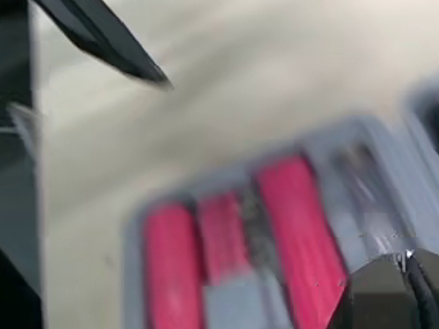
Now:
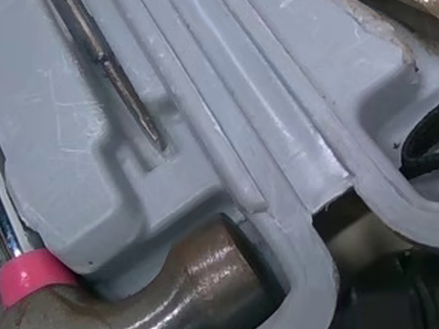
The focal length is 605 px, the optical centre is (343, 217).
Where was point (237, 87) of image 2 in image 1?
out of view
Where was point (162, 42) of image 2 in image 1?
out of view
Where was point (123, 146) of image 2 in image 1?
out of view
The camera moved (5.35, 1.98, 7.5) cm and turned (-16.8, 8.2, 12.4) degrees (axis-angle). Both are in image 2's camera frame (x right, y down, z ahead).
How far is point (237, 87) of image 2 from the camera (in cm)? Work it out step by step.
Same point in image 1: out of view, so can't triangulate
Depth ≈ 9.8 cm
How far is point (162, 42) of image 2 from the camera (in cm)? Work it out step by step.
Same point in image 1: out of view, so can't triangulate
Depth ≈ 10.5 cm
